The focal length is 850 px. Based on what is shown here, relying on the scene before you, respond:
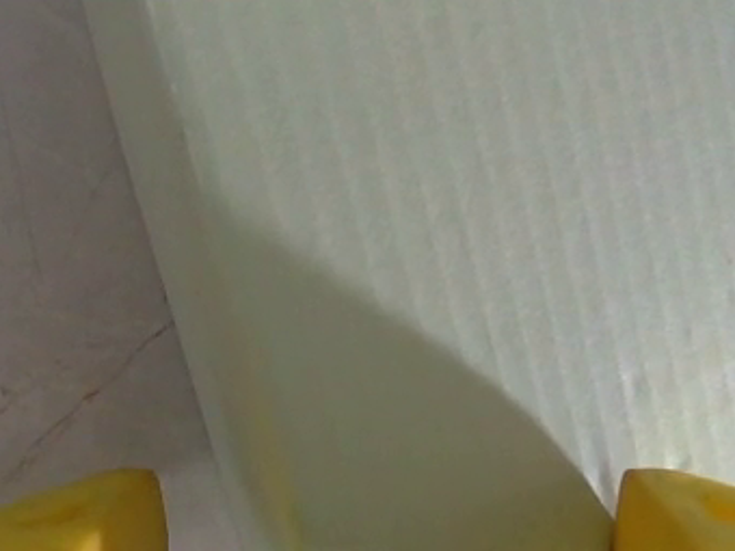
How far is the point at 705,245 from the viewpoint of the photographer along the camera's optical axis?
0.091 metres

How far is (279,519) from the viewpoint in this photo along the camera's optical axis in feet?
0.261

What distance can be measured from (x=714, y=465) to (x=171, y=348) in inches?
2.66

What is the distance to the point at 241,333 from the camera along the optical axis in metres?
0.074

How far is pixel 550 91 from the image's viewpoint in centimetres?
8.1

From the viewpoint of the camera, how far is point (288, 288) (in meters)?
0.075

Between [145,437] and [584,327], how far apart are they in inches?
2.33

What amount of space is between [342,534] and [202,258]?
1.12 inches

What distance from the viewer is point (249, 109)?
7.2 centimetres

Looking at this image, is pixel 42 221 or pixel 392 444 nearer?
pixel 392 444

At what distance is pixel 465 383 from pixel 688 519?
0.023 m

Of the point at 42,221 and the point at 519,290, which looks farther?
the point at 42,221

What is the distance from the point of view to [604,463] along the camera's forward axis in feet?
0.296

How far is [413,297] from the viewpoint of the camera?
0.080m

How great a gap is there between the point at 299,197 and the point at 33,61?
47mm

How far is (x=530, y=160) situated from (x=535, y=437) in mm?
28

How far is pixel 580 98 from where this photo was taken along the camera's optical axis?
0.082m

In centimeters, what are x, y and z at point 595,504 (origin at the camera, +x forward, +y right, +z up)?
(9.0, 2.4, -2.4)

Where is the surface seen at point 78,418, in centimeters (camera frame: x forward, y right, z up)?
(10.9, -3.6, -1.8)

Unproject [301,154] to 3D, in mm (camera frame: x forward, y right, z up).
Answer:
(74, -6, 11)
